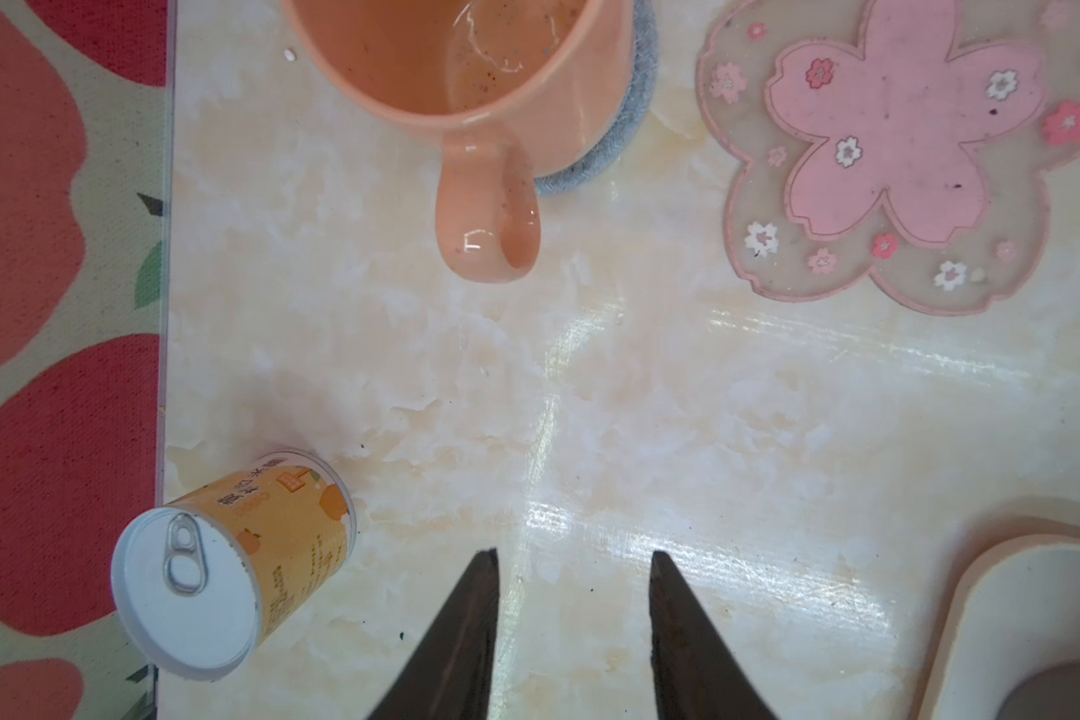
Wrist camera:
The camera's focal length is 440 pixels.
The width across the small orange can near [224, 559] works out to 6.7 cm.
